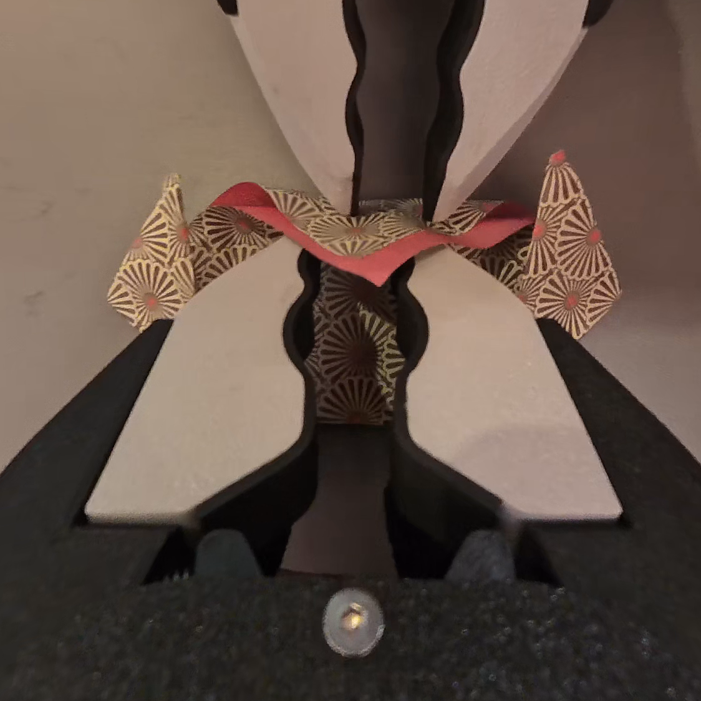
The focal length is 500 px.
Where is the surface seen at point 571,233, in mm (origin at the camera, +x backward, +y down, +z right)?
(-122, -31, 56)

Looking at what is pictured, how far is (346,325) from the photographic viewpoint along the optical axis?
0.14 m

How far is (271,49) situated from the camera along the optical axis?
93mm

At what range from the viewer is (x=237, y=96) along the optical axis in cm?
14.5

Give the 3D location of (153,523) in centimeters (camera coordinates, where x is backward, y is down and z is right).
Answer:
(-6.6, 2.0, -2.4)

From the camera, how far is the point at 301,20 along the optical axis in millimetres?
89

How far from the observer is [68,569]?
62 mm

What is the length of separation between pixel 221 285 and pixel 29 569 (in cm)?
5.6

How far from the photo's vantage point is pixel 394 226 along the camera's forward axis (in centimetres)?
12.5

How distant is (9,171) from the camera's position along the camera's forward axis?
0.489 feet

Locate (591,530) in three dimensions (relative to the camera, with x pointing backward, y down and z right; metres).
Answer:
(-0.065, 0.021, 0.029)

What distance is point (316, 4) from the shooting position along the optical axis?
0.09 m

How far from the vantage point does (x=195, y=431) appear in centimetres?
7.6
